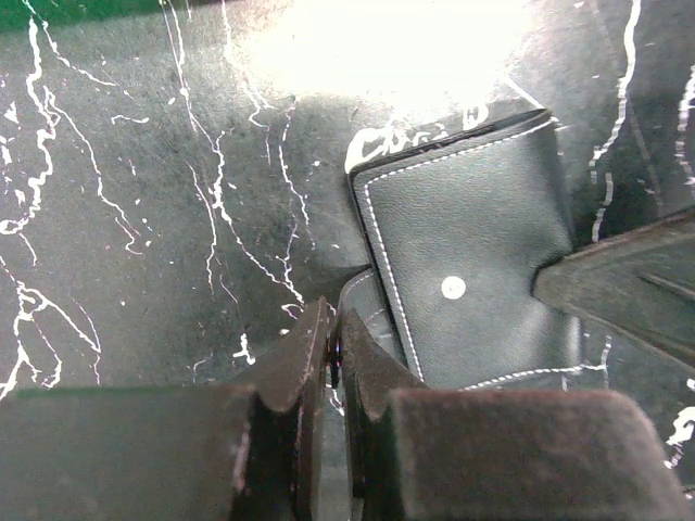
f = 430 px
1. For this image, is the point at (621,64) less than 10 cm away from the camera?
No.
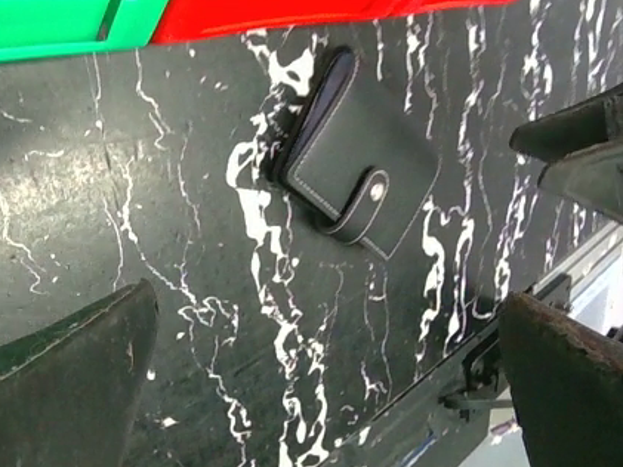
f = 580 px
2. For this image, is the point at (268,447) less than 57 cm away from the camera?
Yes.
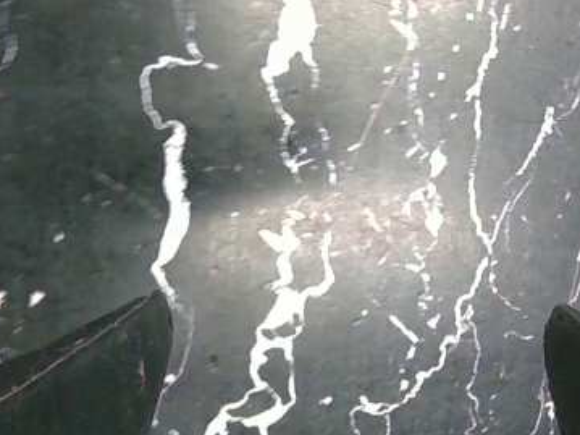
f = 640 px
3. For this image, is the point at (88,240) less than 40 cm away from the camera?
Yes.
